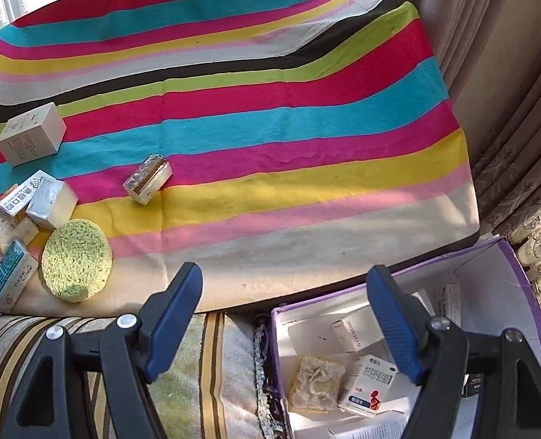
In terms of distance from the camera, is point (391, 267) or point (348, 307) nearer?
point (391, 267)

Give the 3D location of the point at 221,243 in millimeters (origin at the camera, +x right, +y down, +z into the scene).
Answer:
(-43, 21, 239)

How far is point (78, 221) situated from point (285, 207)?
0.20 meters

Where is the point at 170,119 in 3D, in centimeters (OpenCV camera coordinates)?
(-12.7, -12.2, 31.4)

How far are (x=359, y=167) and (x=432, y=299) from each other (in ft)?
0.67

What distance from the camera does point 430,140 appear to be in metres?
0.31

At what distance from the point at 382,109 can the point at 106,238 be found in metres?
0.37

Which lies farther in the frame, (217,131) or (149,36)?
(149,36)

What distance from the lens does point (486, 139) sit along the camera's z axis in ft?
2.42

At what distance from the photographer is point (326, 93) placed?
0.37 meters

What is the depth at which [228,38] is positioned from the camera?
0.45 metres

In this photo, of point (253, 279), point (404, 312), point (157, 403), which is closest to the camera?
point (404, 312)

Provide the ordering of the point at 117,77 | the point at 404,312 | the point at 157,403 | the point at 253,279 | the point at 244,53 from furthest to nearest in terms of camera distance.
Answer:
the point at 244,53 → the point at 117,77 → the point at 253,279 → the point at 157,403 → the point at 404,312

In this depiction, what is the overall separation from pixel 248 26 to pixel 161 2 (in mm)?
203

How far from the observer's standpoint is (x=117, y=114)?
0.32 meters

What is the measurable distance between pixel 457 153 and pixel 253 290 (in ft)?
0.96

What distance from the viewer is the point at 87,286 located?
19.0 centimetres

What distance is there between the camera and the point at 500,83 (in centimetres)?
51.1

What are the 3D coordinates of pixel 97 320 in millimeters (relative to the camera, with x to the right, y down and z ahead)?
(-142, 86, 183)

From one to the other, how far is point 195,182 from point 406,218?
0.22m

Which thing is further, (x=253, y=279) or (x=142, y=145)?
(x=142, y=145)

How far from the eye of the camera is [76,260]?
0.661 ft

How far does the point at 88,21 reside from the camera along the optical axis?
386mm
